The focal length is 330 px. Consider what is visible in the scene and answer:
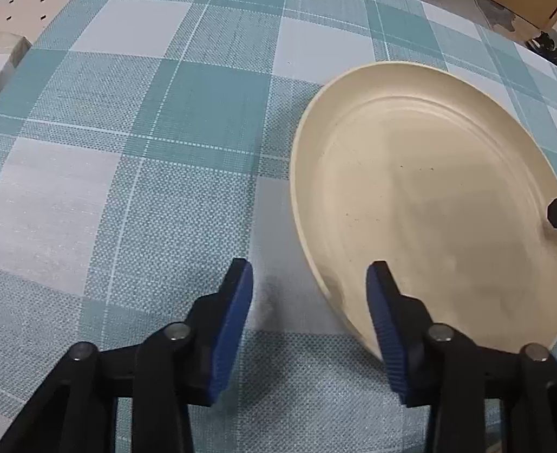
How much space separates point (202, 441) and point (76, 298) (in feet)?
0.311

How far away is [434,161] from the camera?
8.75 inches

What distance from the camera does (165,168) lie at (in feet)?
0.606

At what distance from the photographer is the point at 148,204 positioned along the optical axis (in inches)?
6.90

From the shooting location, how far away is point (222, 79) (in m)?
0.217

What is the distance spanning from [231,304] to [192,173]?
0.111 meters

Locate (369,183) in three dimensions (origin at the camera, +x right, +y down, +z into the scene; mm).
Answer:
(58, -27, 205)

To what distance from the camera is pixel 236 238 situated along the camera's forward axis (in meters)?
0.178

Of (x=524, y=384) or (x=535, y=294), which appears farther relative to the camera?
(x=535, y=294)

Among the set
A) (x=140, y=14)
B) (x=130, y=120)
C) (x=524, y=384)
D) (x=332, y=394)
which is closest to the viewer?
(x=524, y=384)

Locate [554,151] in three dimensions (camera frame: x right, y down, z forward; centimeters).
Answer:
(31.0, -7.3, 27.2)

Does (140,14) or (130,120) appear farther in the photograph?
(140,14)

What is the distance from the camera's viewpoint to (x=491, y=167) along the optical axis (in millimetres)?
230

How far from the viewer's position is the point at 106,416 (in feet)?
0.209

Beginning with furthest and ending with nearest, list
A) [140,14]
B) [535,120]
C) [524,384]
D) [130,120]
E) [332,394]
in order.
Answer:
1. [535,120]
2. [140,14]
3. [130,120]
4. [332,394]
5. [524,384]

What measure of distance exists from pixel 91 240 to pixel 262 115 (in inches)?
5.24

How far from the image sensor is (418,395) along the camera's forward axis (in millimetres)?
68

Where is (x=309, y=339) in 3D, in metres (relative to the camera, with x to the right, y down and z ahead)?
(0.015, 0.059, 0.164)

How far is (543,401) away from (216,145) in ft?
0.653

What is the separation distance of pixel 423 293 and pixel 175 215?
5.85 inches

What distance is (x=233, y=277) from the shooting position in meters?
0.109

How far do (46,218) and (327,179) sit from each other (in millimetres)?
172

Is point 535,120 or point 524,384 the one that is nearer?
point 524,384
